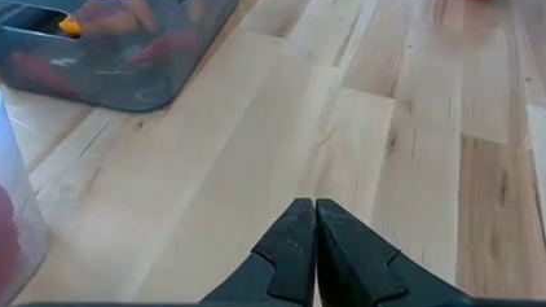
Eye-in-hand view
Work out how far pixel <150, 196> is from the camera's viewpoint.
0.22m

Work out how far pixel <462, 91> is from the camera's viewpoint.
0.29m

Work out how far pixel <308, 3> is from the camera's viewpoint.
0.37m

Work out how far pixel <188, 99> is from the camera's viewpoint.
0.27m

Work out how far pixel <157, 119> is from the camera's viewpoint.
0.26m

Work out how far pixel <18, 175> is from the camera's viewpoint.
0.17m

